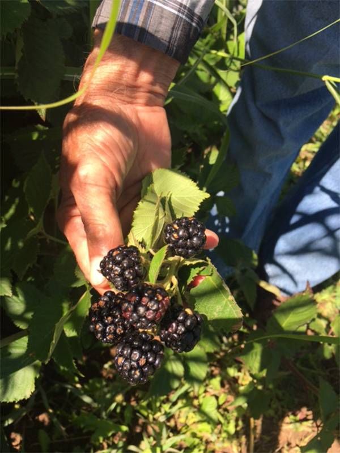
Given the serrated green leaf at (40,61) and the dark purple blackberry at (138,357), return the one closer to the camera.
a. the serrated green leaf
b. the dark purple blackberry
b

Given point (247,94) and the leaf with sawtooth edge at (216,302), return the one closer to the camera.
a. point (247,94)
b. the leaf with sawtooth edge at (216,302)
b

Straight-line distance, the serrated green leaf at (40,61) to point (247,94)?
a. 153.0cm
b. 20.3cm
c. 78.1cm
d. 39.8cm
b

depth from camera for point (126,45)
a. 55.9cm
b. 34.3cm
a

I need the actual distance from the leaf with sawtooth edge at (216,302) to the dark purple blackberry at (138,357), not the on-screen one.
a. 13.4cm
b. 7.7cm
b

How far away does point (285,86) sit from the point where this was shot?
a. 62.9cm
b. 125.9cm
a

